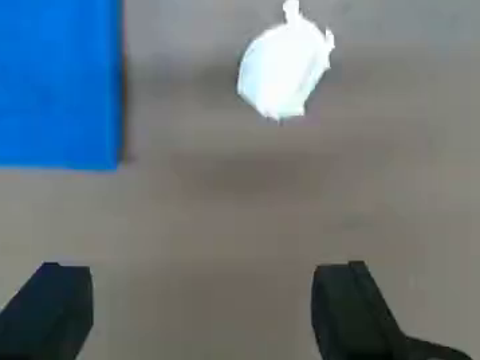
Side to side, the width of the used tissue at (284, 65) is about 8.0 cm.
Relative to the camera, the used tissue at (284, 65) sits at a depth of 40.5 cm.
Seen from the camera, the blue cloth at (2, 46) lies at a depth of 39.9 cm.
